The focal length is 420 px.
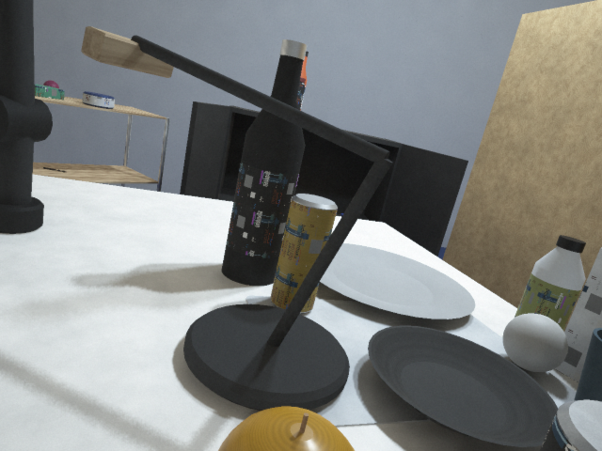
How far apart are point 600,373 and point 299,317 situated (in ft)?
0.90

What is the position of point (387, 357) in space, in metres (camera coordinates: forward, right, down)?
(0.417, 0.085, 0.130)

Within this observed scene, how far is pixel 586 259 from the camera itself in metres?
0.81

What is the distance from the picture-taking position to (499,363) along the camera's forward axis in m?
0.44

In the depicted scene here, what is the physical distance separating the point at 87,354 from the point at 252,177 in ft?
0.86

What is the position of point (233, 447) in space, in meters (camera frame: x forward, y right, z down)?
(0.206, -0.033, 0.109)

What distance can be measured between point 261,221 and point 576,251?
0.40 metres

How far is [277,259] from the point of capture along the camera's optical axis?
55.3 cm

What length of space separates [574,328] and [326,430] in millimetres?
405

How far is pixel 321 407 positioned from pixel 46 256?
1.211 feet

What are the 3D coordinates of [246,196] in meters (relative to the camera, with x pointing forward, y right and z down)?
(0.517, -0.067, -0.035)

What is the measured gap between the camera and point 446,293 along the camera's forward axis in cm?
64.1

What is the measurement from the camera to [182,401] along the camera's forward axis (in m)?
0.32

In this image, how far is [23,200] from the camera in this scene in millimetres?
543

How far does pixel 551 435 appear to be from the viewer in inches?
8.52

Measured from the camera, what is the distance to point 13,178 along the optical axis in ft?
1.72

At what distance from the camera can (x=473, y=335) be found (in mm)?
541
